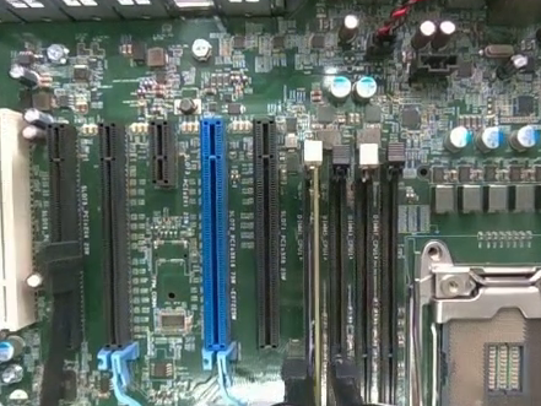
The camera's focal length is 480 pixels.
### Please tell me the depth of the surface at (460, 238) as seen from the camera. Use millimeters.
191mm

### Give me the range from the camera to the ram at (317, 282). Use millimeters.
184mm

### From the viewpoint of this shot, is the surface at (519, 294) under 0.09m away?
no

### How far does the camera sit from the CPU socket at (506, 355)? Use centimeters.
18.8cm

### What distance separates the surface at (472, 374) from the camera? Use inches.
7.4in

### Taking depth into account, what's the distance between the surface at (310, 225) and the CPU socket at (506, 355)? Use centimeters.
9.5cm

